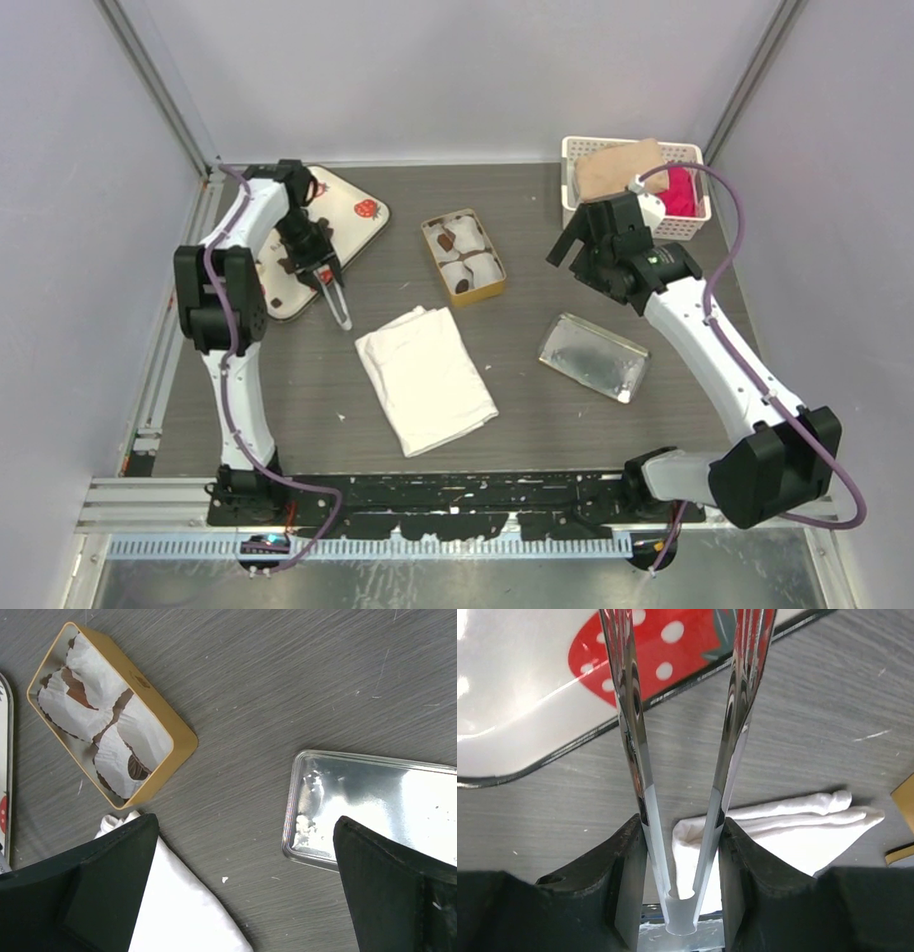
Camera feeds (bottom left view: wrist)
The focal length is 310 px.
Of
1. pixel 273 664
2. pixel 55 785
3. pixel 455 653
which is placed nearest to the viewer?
pixel 455 653

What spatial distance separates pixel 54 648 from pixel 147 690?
0.12 meters

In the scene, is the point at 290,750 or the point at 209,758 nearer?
the point at 290,750

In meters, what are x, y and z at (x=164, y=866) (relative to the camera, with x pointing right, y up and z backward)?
(-0.078, -0.105, -0.384)

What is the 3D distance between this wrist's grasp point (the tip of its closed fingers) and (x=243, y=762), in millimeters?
201

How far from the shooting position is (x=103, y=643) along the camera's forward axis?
361 millimetres

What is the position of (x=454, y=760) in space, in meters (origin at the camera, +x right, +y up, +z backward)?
(0.206, 0.019, -0.266)

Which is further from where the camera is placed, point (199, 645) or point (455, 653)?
point (199, 645)

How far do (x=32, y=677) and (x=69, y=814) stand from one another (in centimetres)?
19.8

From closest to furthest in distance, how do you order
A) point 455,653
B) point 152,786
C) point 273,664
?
1. point 455,653
2. point 273,664
3. point 152,786

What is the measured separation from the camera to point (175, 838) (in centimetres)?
39.8

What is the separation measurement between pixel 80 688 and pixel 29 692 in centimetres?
5.7

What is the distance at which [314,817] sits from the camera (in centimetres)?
32.3

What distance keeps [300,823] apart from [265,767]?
0.07 metres

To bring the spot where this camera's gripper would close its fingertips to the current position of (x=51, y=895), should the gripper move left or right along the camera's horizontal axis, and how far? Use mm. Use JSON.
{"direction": "left", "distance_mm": 48}

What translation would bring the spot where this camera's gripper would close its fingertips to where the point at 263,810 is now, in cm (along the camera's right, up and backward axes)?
(3.3, -1.4, -19.6)

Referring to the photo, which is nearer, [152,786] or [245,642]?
[245,642]

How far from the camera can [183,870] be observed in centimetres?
38.3

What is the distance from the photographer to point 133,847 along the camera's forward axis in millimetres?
123

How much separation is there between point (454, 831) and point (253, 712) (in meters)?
0.23

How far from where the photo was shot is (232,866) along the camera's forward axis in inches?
14.63

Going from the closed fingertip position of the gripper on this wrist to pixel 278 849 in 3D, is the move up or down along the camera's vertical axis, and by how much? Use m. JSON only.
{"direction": "down", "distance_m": 0.058}

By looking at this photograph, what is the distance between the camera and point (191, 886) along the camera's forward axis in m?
0.38

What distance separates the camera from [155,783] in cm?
36.3

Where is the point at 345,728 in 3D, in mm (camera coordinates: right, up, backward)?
(116, 51, -299)

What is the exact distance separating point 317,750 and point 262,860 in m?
0.14

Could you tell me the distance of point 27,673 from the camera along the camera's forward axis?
44.8 cm
